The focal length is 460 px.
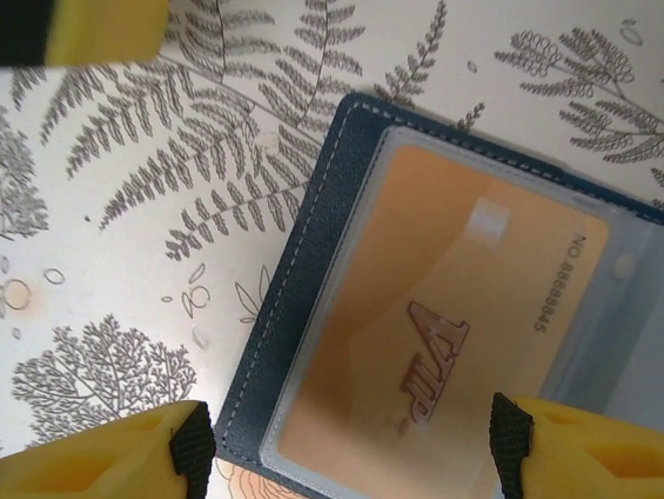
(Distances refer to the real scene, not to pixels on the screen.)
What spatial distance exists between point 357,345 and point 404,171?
4.5 centimetres

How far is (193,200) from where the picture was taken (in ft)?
0.426

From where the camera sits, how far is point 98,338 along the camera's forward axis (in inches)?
5.38

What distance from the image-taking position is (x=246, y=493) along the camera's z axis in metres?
0.133

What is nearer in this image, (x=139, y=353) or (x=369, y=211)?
(x=369, y=211)

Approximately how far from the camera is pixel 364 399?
4.58 inches

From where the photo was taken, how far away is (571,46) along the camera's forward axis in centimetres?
11.3

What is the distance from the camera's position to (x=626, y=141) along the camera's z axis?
0.369 ft

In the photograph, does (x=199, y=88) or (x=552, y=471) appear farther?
(x=199, y=88)

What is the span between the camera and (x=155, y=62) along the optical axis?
0.129 meters

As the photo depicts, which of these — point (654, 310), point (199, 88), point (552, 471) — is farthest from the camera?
point (199, 88)

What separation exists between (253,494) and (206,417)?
54 millimetres

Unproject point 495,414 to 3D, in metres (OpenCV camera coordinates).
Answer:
(0.033, 0.033, 0.091)

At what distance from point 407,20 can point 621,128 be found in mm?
61

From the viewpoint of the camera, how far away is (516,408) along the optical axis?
8.1cm

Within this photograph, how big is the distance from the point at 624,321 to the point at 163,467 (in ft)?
0.338

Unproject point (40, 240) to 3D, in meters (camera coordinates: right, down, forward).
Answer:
(-0.086, -0.003, 0.137)

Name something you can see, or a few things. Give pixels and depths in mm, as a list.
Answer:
- card holder (307, 257): 120 mm
- orange-tan credit card (438, 327): 112 mm
